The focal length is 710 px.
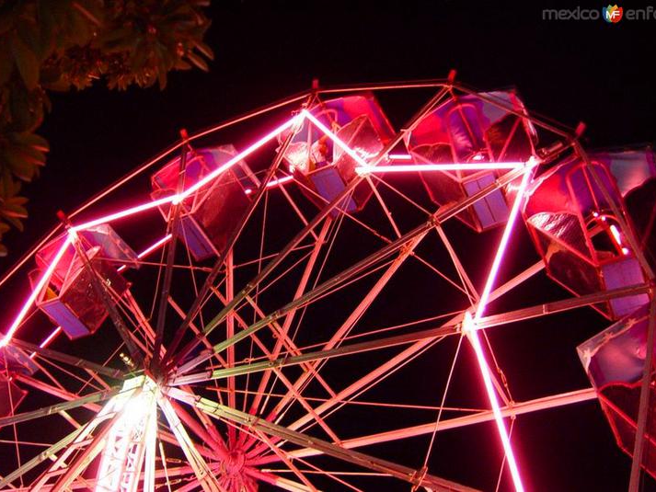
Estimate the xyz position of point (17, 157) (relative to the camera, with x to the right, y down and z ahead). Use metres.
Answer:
(-1.64, -0.47, 3.73)

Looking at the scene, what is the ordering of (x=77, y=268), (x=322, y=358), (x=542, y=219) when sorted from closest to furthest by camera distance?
(x=322, y=358)
(x=542, y=219)
(x=77, y=268)

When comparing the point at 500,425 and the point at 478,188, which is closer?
the point at 500,425

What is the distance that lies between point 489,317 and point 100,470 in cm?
378

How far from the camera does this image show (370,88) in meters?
7.89

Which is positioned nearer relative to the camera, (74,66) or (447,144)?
(74,66)

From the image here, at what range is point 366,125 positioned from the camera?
920 centimetres

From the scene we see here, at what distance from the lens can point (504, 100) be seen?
7.88 metres

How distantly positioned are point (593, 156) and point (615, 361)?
2.16 meters

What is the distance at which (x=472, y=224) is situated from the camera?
9.07 m

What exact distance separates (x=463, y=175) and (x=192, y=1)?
515 centimetres

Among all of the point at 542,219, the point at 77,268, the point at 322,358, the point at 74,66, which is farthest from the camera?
the point at 77,268

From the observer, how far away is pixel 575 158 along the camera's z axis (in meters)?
7.51

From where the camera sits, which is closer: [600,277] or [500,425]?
[500,425]

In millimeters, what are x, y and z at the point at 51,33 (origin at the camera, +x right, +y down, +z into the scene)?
(-1268, -976, 3251)

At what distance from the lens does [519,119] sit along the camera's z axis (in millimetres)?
8324

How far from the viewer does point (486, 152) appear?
28.1 ft

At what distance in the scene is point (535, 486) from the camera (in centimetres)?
1258

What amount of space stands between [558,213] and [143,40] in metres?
5.39

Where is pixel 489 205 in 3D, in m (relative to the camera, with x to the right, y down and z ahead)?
(1.95, -0.49, 8.58)

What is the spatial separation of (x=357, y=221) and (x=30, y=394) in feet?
20.4

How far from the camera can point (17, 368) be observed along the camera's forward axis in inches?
387

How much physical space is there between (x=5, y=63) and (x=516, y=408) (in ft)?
19.2
